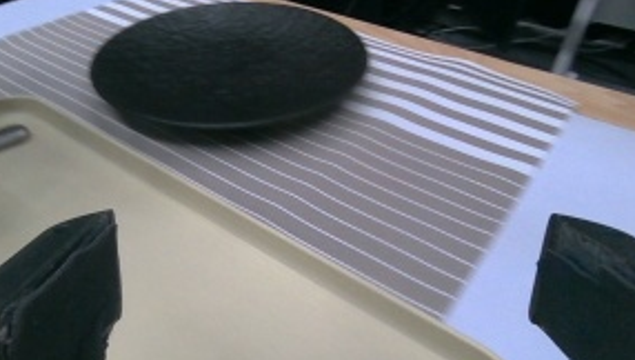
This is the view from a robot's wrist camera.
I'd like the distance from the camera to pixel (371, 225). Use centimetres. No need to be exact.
Roughly 26 centimetres

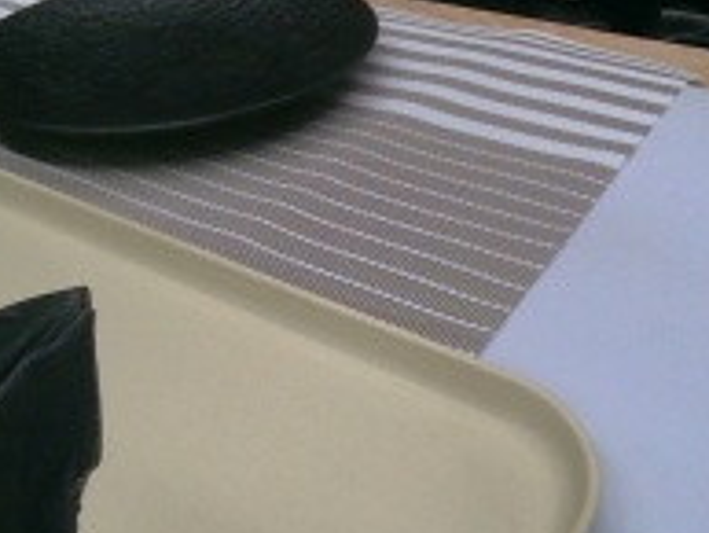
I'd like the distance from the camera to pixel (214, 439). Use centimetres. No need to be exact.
Roughly 21 centimetres

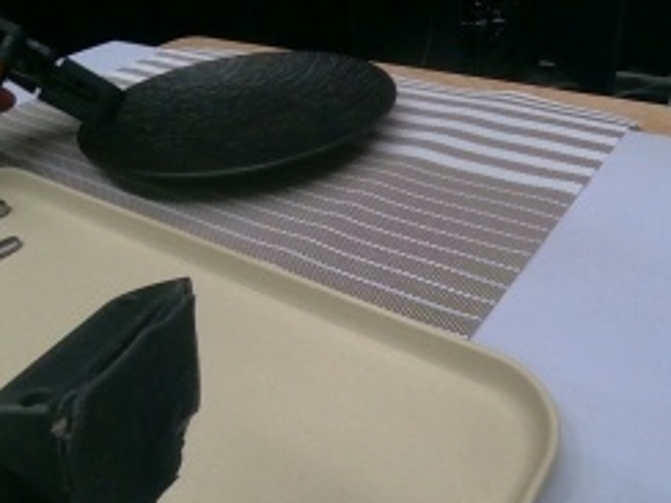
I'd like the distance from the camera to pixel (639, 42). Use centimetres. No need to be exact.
Roughly 157 centimetres

